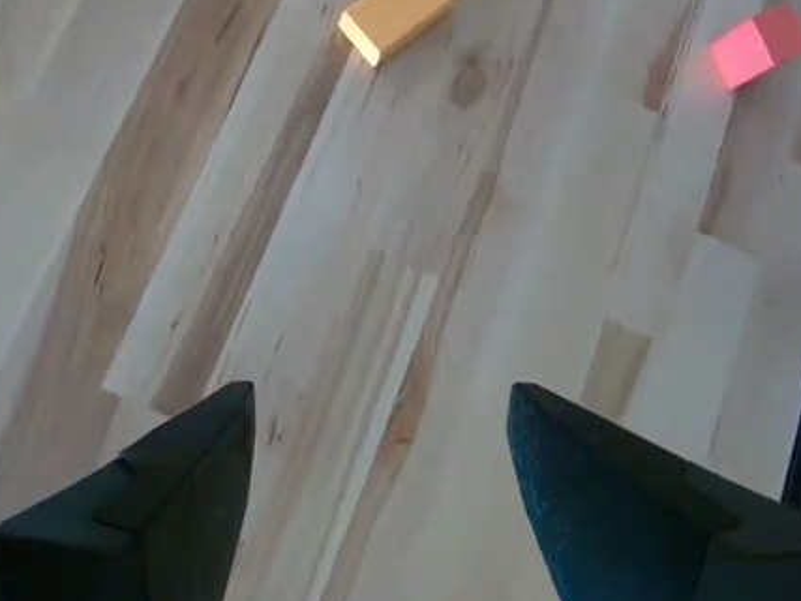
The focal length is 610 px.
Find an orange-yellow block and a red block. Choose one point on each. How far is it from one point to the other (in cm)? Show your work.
Orange-yellow block: pixel (404, 4), depth ≈ 31.0 cm
Red block: pixel (768, 40), depth ≈ 33.0 cm
Difference across the image ≈ 20.3 cm
Depth difference = 33.0 - 31.0 = 2.0 cm
Total distance = sqrt(difference across the image^2 + depth difference^2) = sqrt(20.3^2 + 2.0^2) = 20.4 cm
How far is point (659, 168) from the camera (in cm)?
34.2
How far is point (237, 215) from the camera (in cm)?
29.5
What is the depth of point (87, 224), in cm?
28.2
